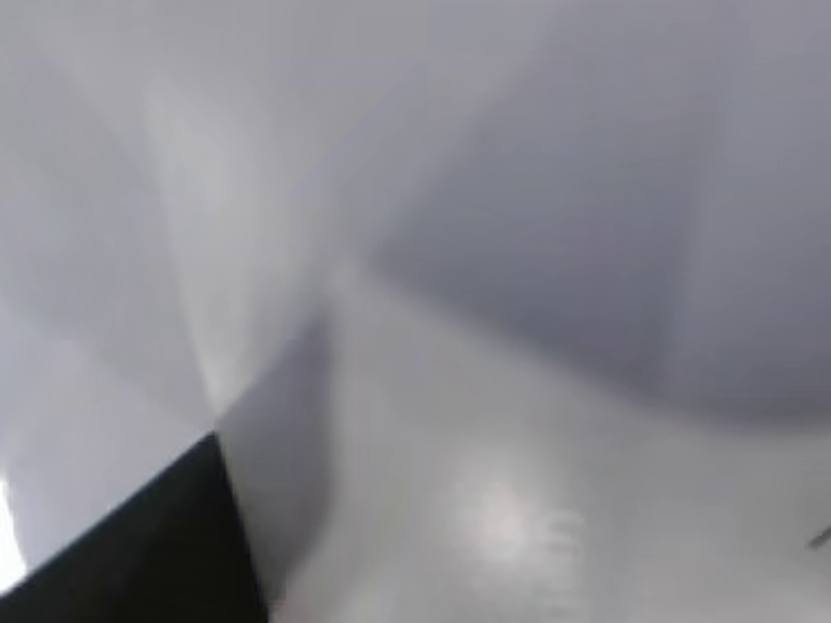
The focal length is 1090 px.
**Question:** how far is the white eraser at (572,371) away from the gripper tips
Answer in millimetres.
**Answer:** 24

